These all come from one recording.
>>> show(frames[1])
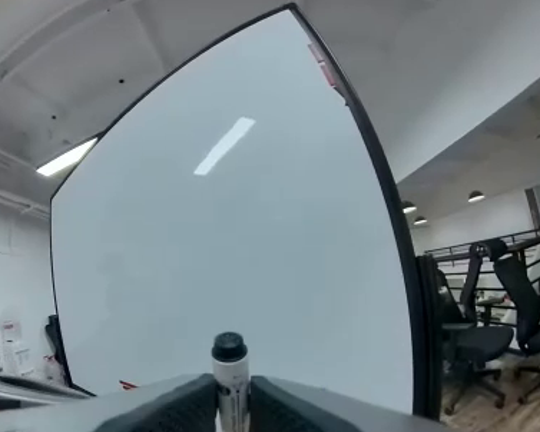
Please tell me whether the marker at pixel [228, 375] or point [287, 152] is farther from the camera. point [287, 152]
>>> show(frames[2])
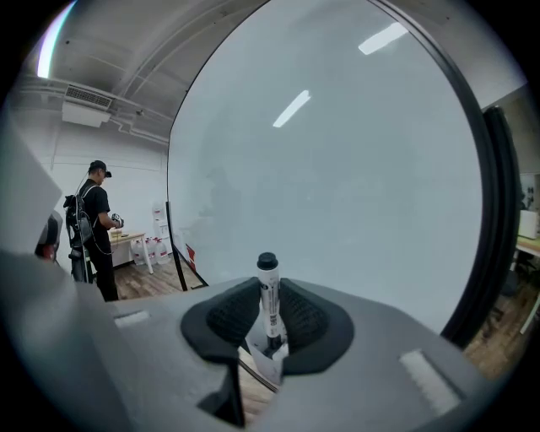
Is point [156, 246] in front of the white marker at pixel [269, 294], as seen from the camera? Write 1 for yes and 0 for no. 0
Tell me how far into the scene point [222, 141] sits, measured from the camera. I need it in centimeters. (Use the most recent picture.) 22.2 cm
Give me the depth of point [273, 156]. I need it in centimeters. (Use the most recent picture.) 14.8 cm
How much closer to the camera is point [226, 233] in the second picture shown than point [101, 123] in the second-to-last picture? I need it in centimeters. 217.6 cm
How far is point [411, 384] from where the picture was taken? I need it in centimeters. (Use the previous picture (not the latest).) 22.0 cm
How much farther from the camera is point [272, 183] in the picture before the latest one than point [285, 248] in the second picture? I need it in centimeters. 20.2 cm
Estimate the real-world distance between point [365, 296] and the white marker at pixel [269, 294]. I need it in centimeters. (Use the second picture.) 9.3 cm
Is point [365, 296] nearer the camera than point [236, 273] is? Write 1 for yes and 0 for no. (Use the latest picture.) 1
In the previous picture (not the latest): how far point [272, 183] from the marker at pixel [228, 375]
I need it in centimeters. 29.9 cm
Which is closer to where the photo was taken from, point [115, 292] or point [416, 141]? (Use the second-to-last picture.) point [115, 292]
